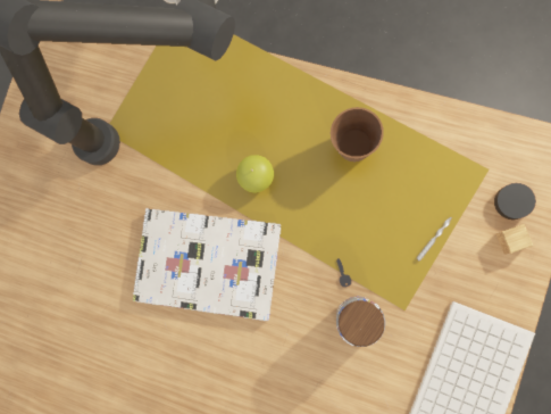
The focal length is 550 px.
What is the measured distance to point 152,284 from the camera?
944 mm

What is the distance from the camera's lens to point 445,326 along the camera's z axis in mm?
893

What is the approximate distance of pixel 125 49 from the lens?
1028 mm

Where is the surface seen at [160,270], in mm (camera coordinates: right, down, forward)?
(-200, 110, 946)

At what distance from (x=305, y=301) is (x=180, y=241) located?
0.781 feet

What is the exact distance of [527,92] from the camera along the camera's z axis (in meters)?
1.736

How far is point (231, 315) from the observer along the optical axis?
0.924 meters

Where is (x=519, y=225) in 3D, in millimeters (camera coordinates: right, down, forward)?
(379, 30, 882)

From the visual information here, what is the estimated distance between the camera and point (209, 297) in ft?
3.054

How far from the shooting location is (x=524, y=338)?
87.6 centimetres

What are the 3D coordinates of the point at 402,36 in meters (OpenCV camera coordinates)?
(0.402, -0.539, 1.799)

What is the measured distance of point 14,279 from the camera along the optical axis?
994 mm

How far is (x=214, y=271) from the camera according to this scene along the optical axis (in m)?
0.936
